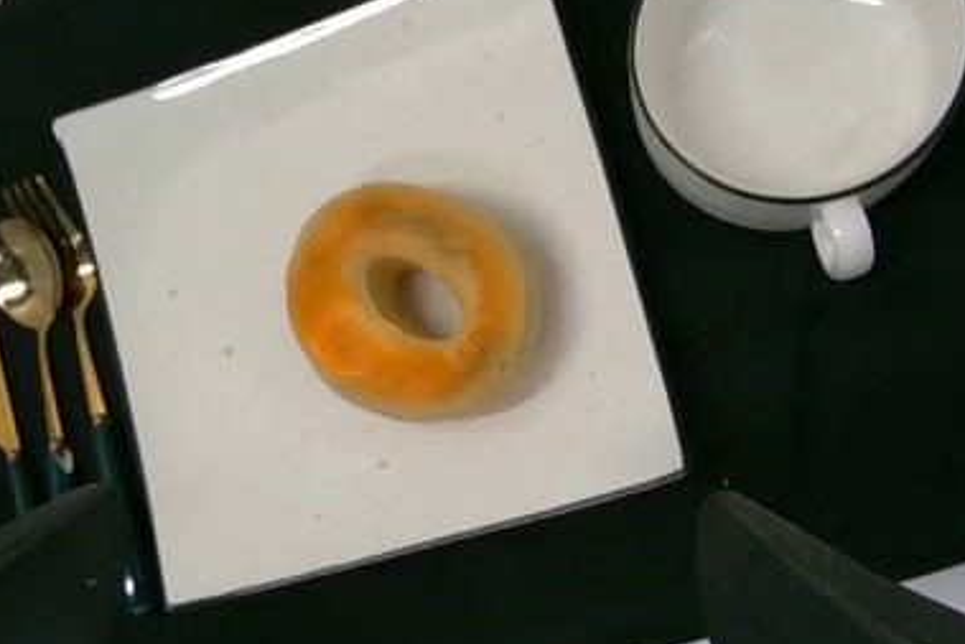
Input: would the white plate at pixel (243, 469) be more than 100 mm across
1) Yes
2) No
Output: 1
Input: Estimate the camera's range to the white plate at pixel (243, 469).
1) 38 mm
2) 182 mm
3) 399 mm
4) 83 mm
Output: 3
